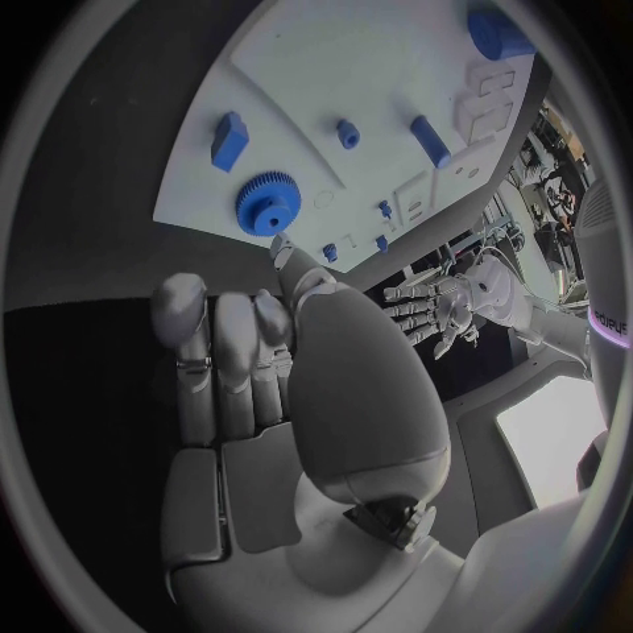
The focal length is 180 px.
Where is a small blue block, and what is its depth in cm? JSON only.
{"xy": [231, 135], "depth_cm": 6.6}
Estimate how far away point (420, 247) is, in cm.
49.0
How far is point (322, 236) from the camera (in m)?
0.241
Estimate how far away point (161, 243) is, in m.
0.128
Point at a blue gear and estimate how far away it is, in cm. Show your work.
Position in the image: (269, 203)
Edge pixels: (268, 173), (268, 235)
Size in the image = 235 - 173 = 62 px
True size ≈ 4.5 cm
Distance = focal length * true size / size in the image = 180 * 4.5 / 62 = 13.1 cm
